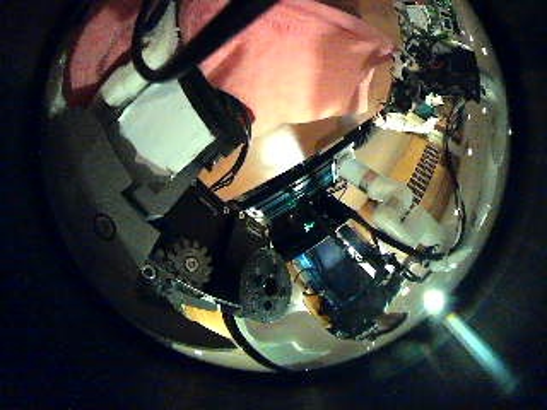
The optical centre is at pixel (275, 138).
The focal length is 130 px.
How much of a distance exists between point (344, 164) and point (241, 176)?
0.407 meters

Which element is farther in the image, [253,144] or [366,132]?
[366,132]

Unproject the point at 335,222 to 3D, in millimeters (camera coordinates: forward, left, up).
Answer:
(406, -229, -321)

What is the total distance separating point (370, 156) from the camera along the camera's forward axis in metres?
2.071

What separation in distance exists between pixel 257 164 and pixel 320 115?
0.186 m

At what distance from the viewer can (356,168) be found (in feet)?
1.440

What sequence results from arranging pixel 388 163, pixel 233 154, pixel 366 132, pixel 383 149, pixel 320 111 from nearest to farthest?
pixel 233 154 < pixel 320 111 < pixel 366 132 < pixel 383 149 < pixel 388 163

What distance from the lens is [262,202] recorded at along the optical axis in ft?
1.316

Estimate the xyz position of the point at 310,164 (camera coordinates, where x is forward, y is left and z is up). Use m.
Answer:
(0.470, -0.130, -0.099)

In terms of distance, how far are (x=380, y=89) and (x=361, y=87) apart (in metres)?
0.146

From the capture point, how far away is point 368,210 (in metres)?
3.318

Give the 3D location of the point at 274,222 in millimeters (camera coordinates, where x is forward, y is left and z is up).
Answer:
(476, 4, -351)

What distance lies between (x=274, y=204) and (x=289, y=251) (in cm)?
20.7

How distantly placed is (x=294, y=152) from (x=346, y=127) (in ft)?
0.613

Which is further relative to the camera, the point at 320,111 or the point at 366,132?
the point at 366,132

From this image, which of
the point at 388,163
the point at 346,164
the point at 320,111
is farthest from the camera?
the point at 388,163

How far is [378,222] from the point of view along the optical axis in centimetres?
27.6

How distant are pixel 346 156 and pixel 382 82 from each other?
1.069 ft

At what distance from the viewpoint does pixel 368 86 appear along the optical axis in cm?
34.2

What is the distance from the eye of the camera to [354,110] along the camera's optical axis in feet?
1.143

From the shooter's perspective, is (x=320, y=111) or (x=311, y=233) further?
(x=311, y=233)

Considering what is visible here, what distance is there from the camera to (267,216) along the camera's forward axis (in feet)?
1.455

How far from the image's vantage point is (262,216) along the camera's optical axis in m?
0.415
